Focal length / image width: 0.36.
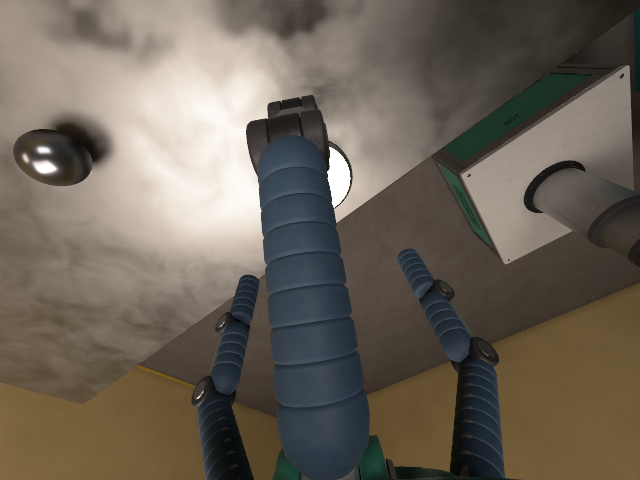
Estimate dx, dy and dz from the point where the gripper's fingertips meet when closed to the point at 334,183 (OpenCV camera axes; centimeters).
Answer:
(1.5, -5.0, 7.6)

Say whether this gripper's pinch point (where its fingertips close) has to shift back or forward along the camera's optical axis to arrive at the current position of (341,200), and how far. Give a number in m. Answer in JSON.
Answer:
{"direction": "forward", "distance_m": 0.088}

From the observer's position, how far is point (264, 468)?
7.371 ft

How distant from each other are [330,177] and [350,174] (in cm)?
2.0

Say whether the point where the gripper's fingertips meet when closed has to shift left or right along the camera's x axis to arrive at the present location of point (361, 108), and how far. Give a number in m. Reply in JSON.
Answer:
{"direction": "right", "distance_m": 0.037}

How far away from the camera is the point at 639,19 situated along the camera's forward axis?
2.856ft

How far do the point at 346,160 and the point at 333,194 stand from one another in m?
0.036

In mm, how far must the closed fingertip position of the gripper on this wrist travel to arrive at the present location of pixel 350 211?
113

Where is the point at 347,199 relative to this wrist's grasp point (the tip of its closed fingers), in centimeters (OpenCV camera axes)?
(3.0, -3.7, 9.6)

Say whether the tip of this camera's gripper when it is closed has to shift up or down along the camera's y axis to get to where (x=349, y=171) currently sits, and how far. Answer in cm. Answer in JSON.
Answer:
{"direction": "up", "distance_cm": 6.0}

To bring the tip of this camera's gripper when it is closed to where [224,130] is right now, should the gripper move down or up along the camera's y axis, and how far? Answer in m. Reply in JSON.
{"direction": "up", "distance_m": 0.091}

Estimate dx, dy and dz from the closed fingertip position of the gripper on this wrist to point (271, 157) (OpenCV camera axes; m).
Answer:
(-0.010, -0.010, -0.124)

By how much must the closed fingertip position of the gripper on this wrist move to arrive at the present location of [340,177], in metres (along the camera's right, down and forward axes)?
(0.020, -0.055, 0.073)

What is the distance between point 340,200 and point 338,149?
0.052 metres

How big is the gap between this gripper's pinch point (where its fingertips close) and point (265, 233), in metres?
0.126

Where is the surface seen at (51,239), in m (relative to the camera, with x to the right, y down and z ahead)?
(-0.296, -0.001, 0.276)

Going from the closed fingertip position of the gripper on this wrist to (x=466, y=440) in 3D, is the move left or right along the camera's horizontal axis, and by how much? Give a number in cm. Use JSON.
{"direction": "right", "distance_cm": 5.2}

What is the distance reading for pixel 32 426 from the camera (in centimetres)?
138.0

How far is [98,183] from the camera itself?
0.801ft

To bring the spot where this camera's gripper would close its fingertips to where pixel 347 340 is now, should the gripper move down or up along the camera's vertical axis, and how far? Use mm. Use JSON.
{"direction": "down", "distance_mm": 24}
